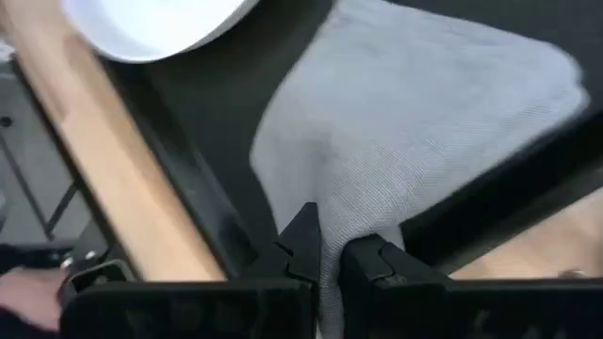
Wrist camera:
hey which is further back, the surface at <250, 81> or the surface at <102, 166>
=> the surface at <102, 166>
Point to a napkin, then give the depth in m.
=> <330, 226>, 0.09 m
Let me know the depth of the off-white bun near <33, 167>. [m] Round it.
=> not in frame
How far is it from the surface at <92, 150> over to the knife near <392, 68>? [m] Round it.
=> not in the image
